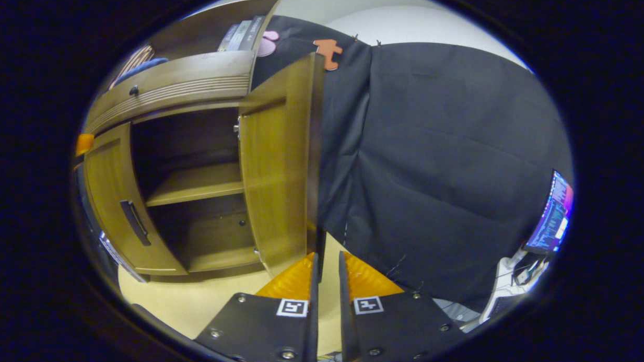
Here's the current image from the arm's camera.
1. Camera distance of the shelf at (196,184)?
~13.7 inches.
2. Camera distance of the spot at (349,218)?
~45.4 inches.
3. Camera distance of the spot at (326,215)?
~42.6 inches.
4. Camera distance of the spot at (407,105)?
~24.5 inches.
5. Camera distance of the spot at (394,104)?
~26.5 inches.
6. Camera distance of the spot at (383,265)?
~36.5 inches.
